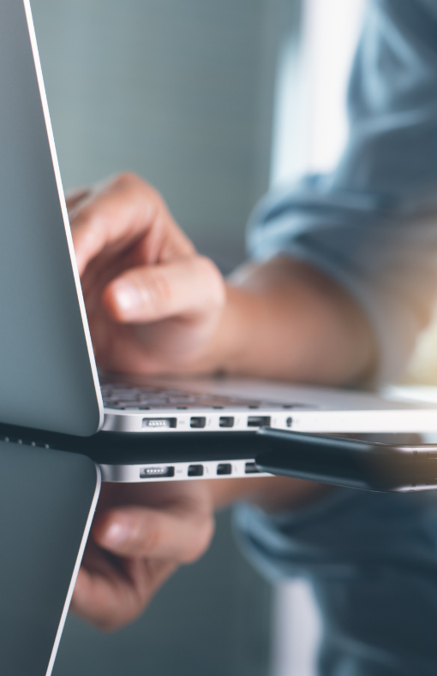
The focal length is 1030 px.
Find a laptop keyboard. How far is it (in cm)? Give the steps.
Position in the image: (173, 399)
Edge pixels: (103, 395), (303, 406)
Apparent span = sqrt((303 - 103)^2 + (406 - 395)^2) = 200 px
True span: about 10.7 cm
Depth = focal length * true span / apparent span = 1030 * 10.7 / 200 = 55.1 cm
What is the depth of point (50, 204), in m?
0.46
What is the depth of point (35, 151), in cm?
45.7
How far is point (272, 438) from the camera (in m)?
0.49
